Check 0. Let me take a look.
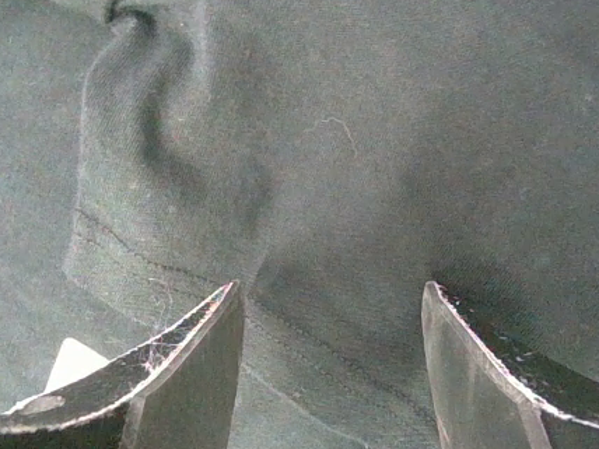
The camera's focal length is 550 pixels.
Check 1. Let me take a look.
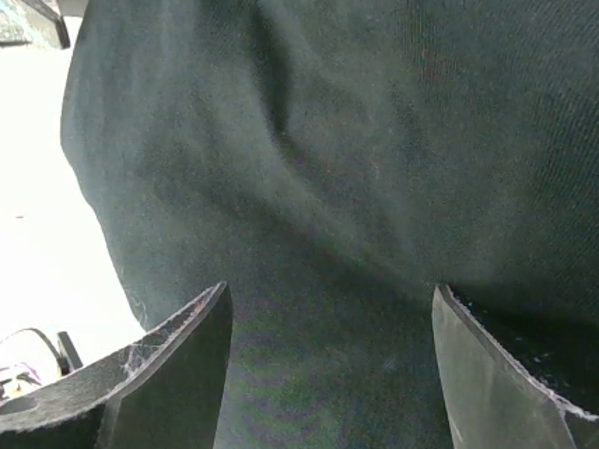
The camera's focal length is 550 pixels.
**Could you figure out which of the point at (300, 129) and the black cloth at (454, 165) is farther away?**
The point at (300, 129)

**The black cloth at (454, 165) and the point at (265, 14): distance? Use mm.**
83mm

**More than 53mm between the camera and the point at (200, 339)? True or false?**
True

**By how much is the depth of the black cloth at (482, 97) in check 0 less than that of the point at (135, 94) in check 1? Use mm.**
94mm

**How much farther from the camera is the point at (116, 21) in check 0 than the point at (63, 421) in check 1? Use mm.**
92mm

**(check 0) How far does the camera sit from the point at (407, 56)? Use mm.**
137mm

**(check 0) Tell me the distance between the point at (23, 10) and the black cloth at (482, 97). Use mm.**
132mm

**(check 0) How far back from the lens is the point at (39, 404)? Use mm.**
77mm

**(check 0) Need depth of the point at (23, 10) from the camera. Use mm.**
163mm

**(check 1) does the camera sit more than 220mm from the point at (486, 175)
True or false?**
False

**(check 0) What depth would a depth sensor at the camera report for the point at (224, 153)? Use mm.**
157mm

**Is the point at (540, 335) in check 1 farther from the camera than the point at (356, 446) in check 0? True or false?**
False

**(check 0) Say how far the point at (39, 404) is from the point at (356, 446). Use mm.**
115mm

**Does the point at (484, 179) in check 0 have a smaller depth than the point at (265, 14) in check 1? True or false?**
True

